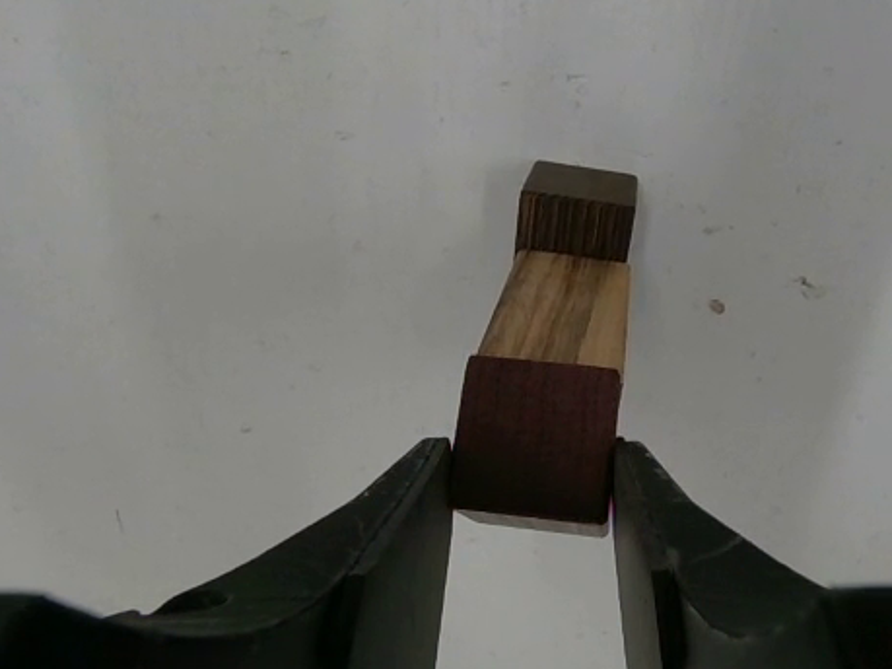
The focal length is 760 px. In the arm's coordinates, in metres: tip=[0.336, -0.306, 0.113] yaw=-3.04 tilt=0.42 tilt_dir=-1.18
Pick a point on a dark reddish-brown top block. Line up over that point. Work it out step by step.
Dark reddish-brown top block: at (539, 430)
Going straight down, the gripper lands at: (529, 455)
Offset right in the picture ≈ 0.003 m
Offset up in the picture ≈ 0.007 m
Picture right, in the arm's axes = (cos(yaw), sin(yaw)) = (cos(-3.04), sin(-3.04)) = (-0.995, -0.101)
Picture up, in the arm's axes = (-sin(yaw), cos(yaw)) = (0.101, -0.995)
Move = offset right × picture right + offset up × picture up = 0.003 × (-0.995, -0.101) + 0.007 × (0.101, -0.995) = (-0.002, -0.007) m
Goal = tip + move = (0.336, -0.306) + (-0.002, -0.007) = (0.334, -0.313) m
Distance to move = √((-0.002)² + (-0.007)²) = 0.007 m
Lined up already (within 0.02 m)? 0.007 < 0.02, so yes
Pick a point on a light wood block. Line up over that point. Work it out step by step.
Light wood block: at (558, 308)
Going straight down, the gripper lands at: (529, 455)
Offset right in the picture ≈ 0.002 m
Offset up in the picture ≈ 0.017 m
Picture right, in the arm's axes = (cos(yaw), sin(yaw)) = (cos(-3.04), sin(-3.04)) = (-0.995, -0.101)
Picture up, in the arm's axes = (-sin(yaw), cos(yaw)) = (0.101, -0.995)
Move = offset right × picture right + offset up × picture up = 0.002 × (-0.995, -0.101) + 0.017 × (0.101, -0.995) = (0.000, -0.017) m
Goal = tip + move = (0.336, -0.306) + (0.000, -0.017) = (0.336, -0.323) m
Distance to move = √(0.000² + (-0.017)²) = 0.017 m
Lined up already (within 0.02 m)? 0.017 < 0.02, so yes
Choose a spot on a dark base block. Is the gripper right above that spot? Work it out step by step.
Dark base block: at (578, 212)
Going straight down, the gripper lands at: (529, 455)
Offset right in the picture ≈ 0.003 m
Offset up in the picture ≈ 0.030 m
Picture right, in the arm's axes = (cos(yaw), sin(yaw)) = (cos(-3.04), sin(-3.04)) = (-0.995, -0.101)
Picture up, in the arm's axes = (-sin(yaw), cos(yaw)) = (0.101, -0.995)
Move = offset right × picture right + offset up × picture up = 0.003 × (-0.995, -0.101) + 0.030 × (0.101, -0.995) = (0.000, -0.030) m
Goal = tip + move = (0.336, -0.306) + (0.000, -0.030) = (0.336, -0.336) m
Distance to move = √(0.000² + (-0.030)²) = 0.030 m
Lined up (within 0.02 m)? 0.030 ≥ 0.02, so no
